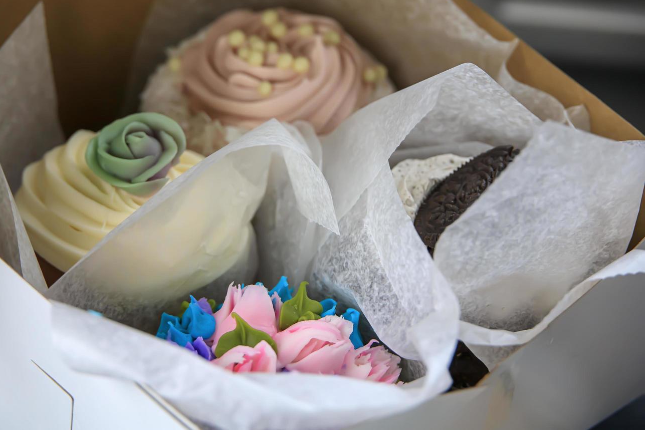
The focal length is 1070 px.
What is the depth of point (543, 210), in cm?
27.0
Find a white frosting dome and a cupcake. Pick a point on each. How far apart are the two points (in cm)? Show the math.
White frosting dome: pixel (75, 201), depth ≈ 32.1 cm
Cupcake: pixel (262, 76), depth ≈ 37.6 cm
Difference in the image plane ≈ 7.0 cm
Depth difference = 37.6 − 32.1 = 5.5 cm
Straight-line distance = √(difference in the image plane² + depth difference²) = √(7.0² + 5.5²) = 8.9 cm
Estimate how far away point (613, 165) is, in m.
0.27
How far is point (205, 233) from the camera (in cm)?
30.7
